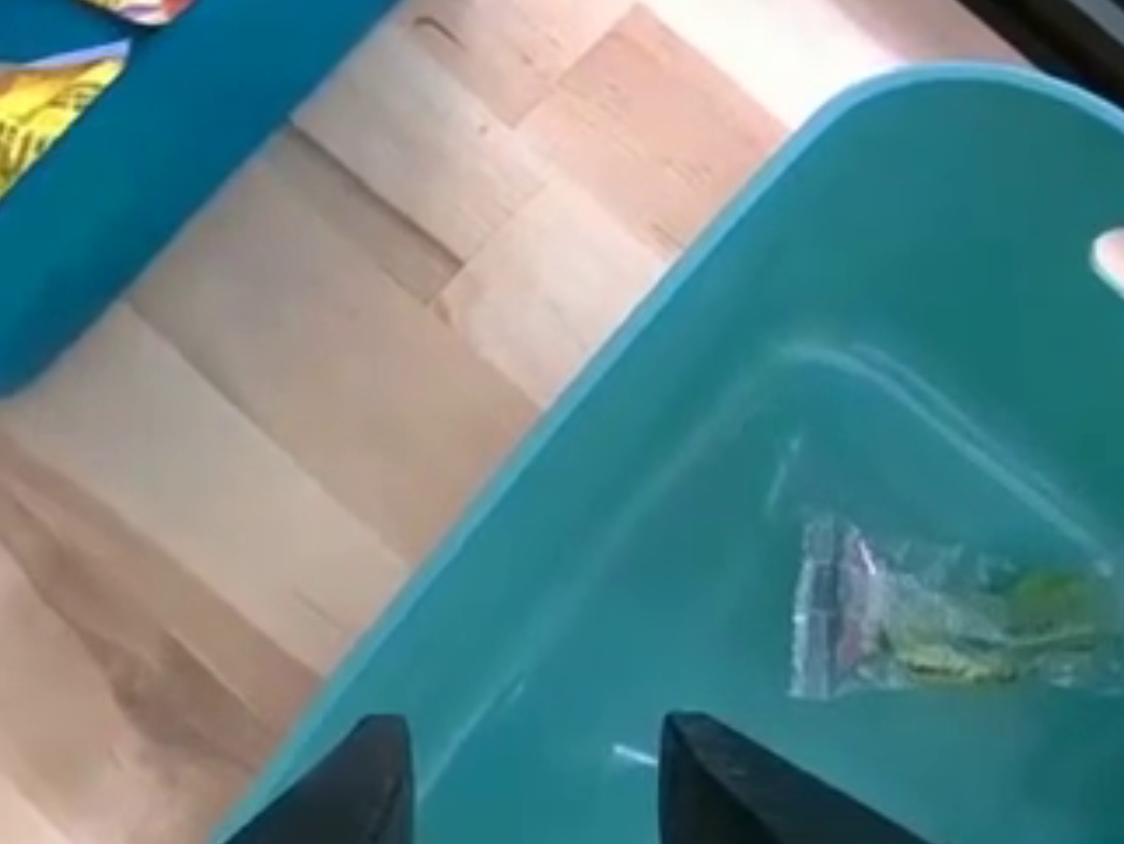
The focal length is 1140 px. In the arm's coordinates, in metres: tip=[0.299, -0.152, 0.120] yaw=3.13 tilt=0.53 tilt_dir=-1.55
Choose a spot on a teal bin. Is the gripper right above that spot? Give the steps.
Teal bin: at (1024, 376)
Going straight down, the gripper lands at: (520, 780)
Offset right in the picture ≈ 0.098 m
Offset up in the picture ≈ 0.078 m
Picture right, in the arm's axes = (cos(yaw), sin(yaw)) = (cos(3.13), sin(3.13)) = (-1.000, 0.012)
Picture up, in the arm's axes = (-sin(yaw), cos(yaw)) = (-0.012, -1.000)
Move = offset right · picture right + offset up · picture up = 0.098 · (-1.000, 0.012) + 0.078 · (-0.012, -1.000) = (-0.099, -0.077) m
Goal = tip + move = (0.299, -0.152) + (-0.099, -0.077) = (0.200, -0.229) m
Distance to move = √((-0.099)² + (-0.077)²) = 0.125 m
Lined up (within 0.02 m)? 0.125 ≥ 0.02, so no
